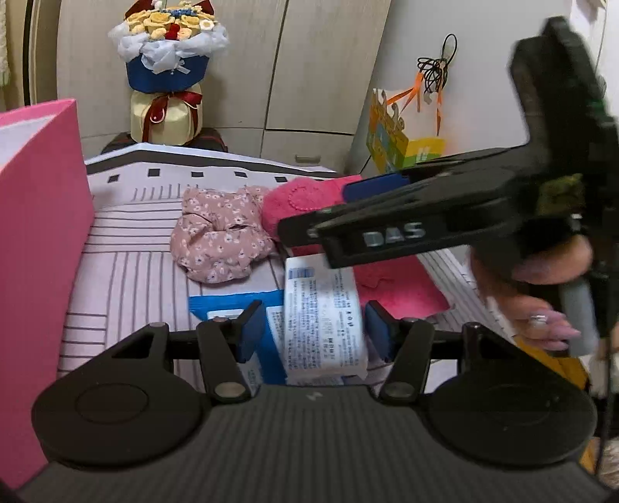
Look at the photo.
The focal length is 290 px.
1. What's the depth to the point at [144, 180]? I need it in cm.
28.5 cm.
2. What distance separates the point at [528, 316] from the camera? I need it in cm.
10.3 cm.
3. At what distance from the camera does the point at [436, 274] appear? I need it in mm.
274 mm.
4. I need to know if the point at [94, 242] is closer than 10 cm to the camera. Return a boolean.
False
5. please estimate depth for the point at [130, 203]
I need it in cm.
25.2 cm.
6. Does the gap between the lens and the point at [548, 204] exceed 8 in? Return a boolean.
False
